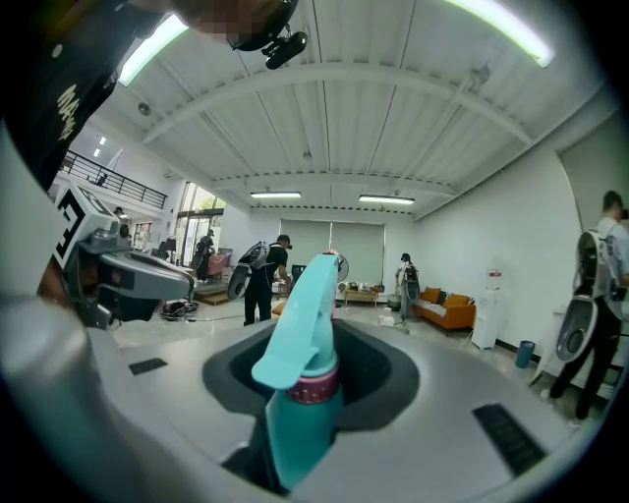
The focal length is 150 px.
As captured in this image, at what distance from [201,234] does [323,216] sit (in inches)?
207.12

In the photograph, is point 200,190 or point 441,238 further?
point 200,190

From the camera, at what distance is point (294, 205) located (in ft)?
15.153

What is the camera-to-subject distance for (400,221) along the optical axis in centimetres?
426.1

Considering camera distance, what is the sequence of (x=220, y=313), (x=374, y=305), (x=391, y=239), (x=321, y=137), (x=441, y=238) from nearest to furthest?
(x=321, y=137)
(x=220, y=313)
(x=441, y=238)
(x=374, y=305)
(x=391, y=239)

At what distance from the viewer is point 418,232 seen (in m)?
4.011

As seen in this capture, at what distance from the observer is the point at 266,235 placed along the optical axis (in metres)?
4.761

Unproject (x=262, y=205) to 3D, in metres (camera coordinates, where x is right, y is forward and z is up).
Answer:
(-1.787, 4.732, 1.443)

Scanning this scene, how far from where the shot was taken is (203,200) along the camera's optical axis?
5634 millimetres

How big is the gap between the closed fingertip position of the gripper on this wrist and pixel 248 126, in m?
2.420

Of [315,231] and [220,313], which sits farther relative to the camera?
[315,231]

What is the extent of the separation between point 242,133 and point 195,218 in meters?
5.958

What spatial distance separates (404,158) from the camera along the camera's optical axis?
1953 mm

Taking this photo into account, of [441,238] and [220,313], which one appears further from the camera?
[441,238]

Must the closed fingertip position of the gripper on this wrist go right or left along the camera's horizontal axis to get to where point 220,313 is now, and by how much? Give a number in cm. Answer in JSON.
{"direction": "left", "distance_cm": 179.4}

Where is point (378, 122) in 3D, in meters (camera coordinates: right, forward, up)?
(0.771, 1.407, 1.549)

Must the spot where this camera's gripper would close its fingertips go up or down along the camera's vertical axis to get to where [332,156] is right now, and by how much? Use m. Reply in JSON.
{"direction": "up", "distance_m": 1.564}

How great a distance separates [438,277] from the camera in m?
2.955

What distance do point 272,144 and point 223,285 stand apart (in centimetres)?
372.0

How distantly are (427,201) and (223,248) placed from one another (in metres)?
6.496

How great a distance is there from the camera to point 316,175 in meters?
2.700

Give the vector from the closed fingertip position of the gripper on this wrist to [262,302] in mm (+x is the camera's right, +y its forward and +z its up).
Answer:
(-659, 1635, -621)

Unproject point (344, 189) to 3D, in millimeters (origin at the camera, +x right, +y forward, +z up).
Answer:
(665, 3284, 1388)

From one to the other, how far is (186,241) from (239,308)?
5400 millimetres

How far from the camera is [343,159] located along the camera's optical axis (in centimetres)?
224.3

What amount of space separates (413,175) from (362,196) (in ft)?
3.513

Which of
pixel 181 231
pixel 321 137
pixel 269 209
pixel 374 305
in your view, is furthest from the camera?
pixel 181 231
